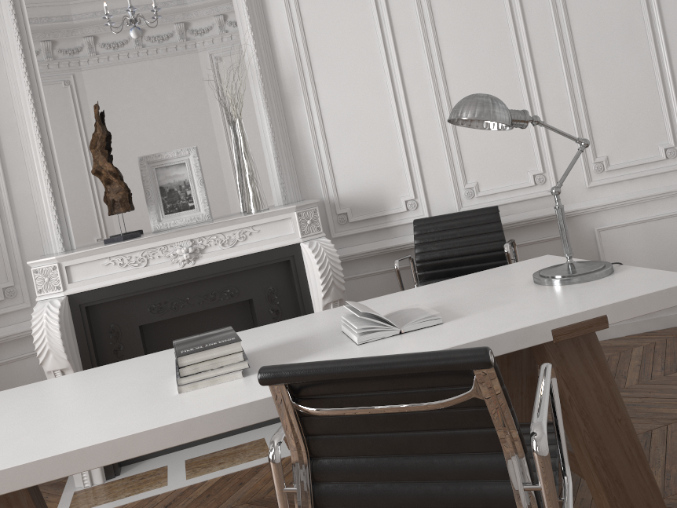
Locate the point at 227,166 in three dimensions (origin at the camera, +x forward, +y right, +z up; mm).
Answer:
(3948, -639, 500)

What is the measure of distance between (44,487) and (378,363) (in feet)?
9.62

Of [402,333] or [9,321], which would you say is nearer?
[402,333]

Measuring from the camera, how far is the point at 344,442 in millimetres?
1502

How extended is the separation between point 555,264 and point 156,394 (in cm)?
159

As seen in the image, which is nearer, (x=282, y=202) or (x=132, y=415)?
(x=132, y=415)

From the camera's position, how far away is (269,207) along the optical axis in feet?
13.2

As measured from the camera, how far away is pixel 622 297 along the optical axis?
6.83 ft

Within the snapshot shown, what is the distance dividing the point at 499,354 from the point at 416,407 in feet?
2.35

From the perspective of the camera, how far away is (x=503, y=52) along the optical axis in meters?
3.97

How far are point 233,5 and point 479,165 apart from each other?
171 centimetres

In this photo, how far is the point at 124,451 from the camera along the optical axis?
175 cm

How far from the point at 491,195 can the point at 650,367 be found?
122 cm

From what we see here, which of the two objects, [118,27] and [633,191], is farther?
[633,191]

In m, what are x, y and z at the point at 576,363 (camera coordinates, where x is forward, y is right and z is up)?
(2.13, 0.70, -0.32)

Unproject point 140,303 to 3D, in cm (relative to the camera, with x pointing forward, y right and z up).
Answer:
(364, -103, -26)

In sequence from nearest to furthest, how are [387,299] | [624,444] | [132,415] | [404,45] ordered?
[132,415] → [624,444] → [387,299] → [404,45]

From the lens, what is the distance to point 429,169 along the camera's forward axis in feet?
13.4

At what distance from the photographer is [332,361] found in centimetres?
138

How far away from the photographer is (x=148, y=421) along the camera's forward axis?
1.82 metres

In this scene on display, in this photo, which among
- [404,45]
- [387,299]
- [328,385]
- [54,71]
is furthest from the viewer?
[404,45]

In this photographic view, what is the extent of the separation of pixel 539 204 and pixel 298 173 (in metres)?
1.42

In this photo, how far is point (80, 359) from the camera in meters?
3.47
